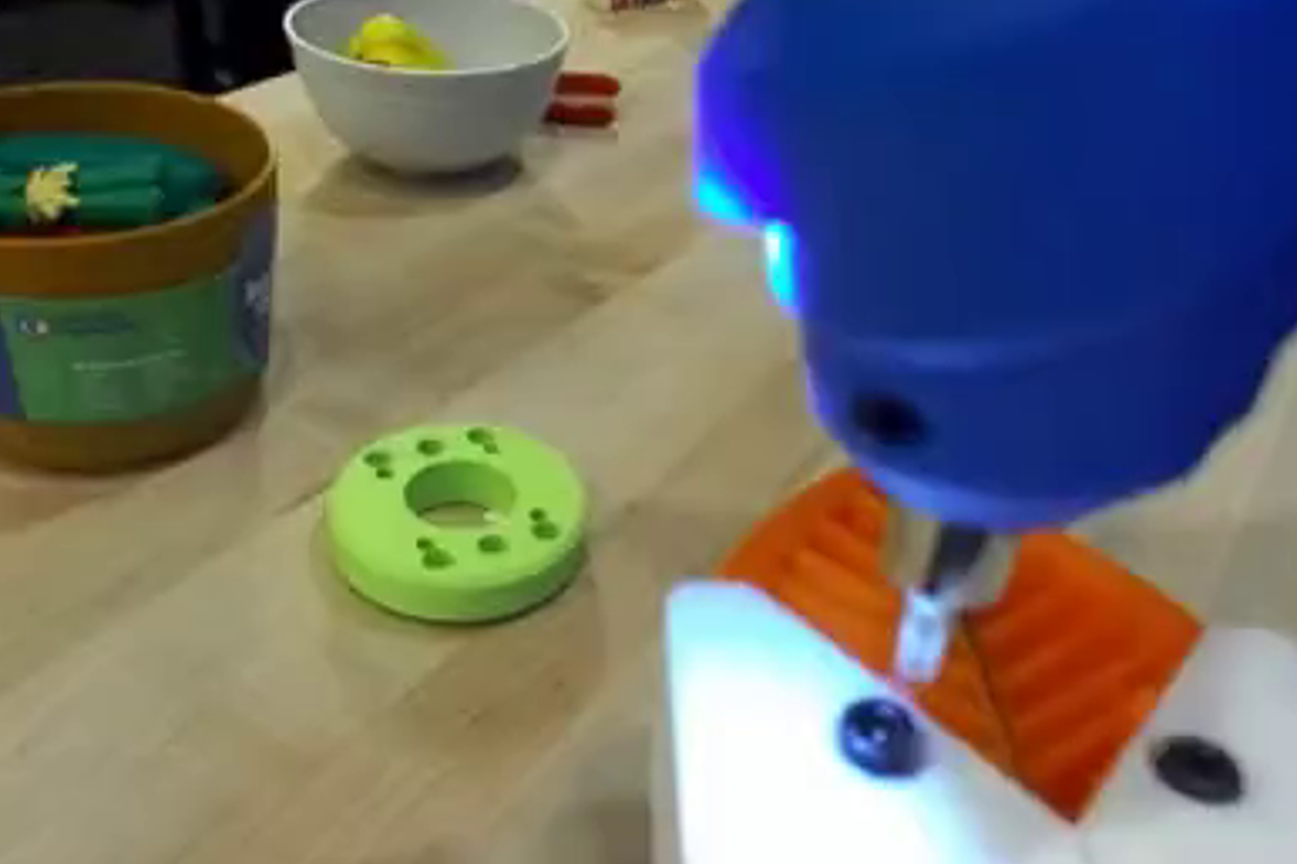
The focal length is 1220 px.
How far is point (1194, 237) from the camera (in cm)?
9.7
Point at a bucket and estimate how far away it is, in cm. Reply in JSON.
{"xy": [85, 337], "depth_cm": 40.1}
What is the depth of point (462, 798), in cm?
34.3
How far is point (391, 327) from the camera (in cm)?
54.0
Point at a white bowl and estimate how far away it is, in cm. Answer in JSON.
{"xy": [428, 122], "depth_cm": 61.9}
